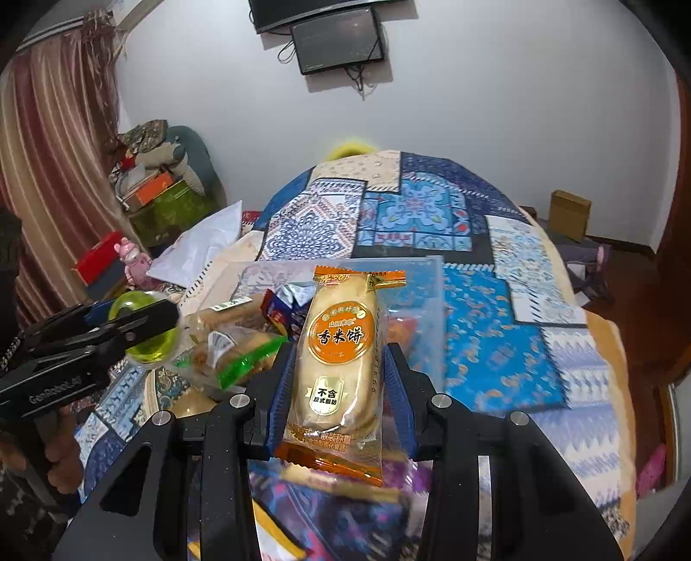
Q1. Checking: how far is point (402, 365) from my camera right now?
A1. 95 millimeters

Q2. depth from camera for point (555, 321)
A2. 242 millimeters

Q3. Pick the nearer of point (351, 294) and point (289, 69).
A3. Point (351, 294)

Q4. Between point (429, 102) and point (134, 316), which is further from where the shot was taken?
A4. Point (429, 102)

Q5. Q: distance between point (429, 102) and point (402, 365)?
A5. 1276 millimeters

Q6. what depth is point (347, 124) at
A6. 1136 millimeters

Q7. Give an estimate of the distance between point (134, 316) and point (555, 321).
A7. 397 millimeters

